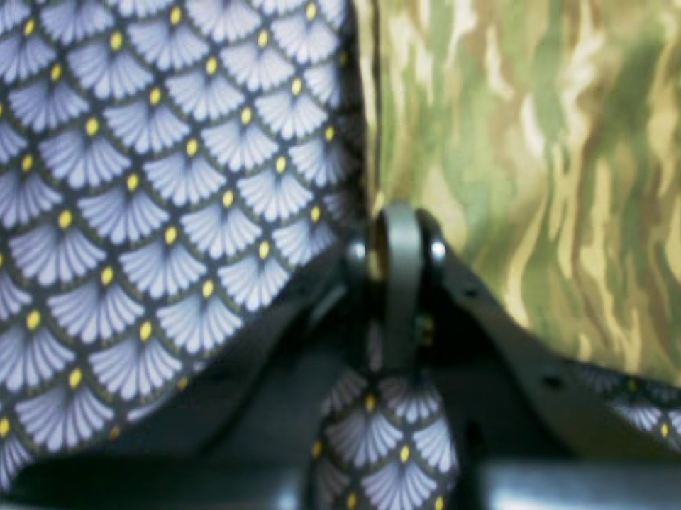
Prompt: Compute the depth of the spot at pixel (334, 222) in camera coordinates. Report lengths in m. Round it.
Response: Close to 0.18 meters.

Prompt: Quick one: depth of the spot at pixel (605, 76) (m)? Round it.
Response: It's roughly 0.18 meters from the lens.

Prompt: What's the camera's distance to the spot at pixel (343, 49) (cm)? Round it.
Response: 20 centimeters or so.

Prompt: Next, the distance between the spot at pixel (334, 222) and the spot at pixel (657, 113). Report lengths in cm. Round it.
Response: It comes to 18 centimeters.

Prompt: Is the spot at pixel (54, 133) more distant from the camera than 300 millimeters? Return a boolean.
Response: False

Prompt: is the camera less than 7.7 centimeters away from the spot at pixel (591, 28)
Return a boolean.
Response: False

